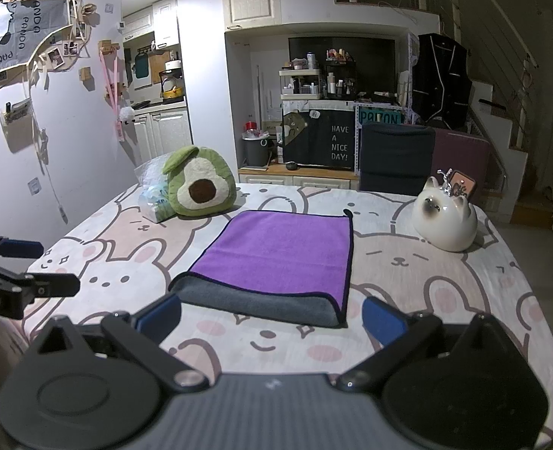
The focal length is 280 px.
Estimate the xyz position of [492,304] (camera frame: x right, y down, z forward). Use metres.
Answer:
(0.397, 0.141, 0.387)

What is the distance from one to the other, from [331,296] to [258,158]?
7.342 ft

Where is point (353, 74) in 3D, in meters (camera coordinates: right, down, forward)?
(0.652, -1.277, 2.075)

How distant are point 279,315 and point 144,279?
11.37 inches

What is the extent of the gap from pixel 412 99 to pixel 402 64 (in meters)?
0.457

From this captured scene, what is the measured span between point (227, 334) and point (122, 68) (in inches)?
54.66

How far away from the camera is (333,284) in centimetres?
47.9

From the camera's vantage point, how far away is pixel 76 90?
0.892 m

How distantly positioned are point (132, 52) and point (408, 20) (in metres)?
3.008

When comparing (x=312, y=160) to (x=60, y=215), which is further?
(x=312, y=160)

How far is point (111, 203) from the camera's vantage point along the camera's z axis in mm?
852

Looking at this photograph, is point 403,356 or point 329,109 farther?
point 329,109

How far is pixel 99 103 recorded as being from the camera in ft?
3.411

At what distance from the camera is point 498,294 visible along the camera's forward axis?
0.403m

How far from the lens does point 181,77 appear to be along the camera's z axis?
96.16 inches

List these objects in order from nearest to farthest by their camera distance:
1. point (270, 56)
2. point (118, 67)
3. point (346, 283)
1. point (346, 283)
2. point (118, 67)
3. point (270, 56)

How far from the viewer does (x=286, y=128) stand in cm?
233.9

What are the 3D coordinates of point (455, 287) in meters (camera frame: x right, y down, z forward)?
(0.335, 0.115, 0.439)

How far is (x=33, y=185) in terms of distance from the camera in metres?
0.780

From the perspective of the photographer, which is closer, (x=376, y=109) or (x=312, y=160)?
(x=376, y=109)

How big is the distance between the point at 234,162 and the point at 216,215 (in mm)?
1889

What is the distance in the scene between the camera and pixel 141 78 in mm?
2782

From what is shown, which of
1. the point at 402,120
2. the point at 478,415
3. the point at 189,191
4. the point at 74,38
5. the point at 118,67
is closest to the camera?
the point at 478,415
